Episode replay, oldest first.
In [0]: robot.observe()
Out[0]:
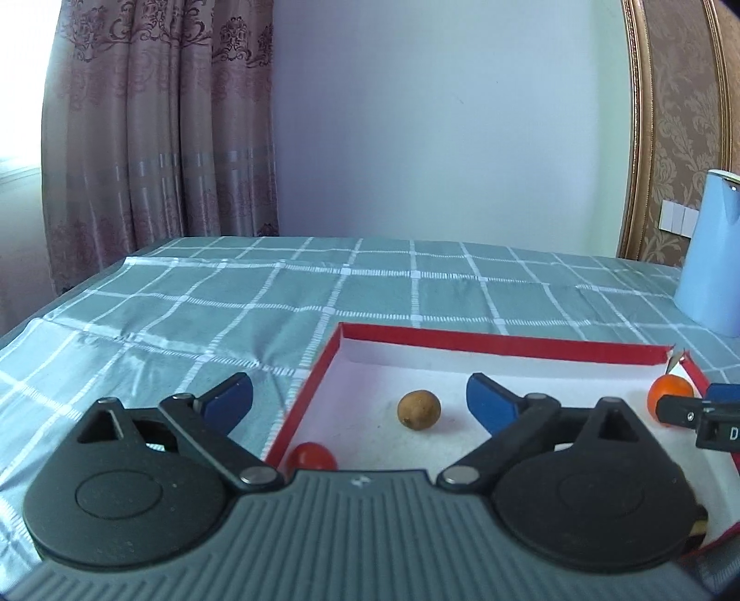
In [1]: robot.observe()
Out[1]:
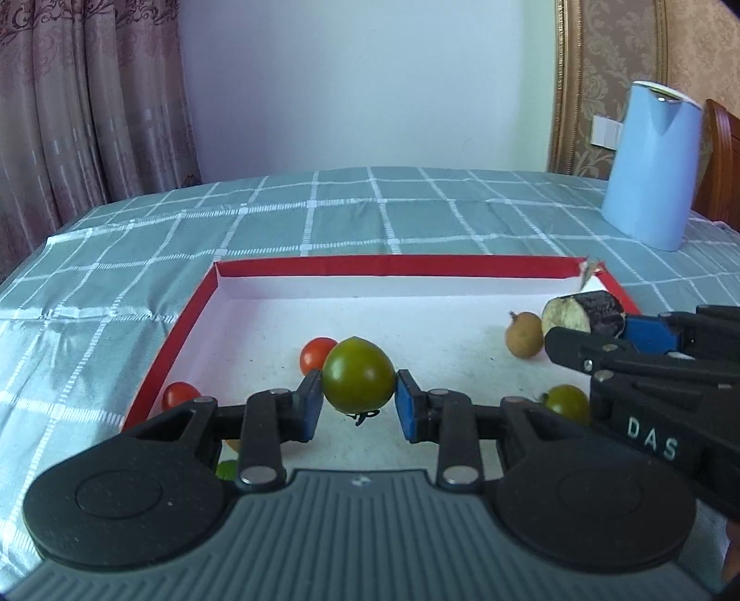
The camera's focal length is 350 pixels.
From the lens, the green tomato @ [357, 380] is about 137 mm away.
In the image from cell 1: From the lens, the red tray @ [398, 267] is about 258 mm away.
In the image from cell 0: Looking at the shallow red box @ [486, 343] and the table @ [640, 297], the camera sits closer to the shallow red box.
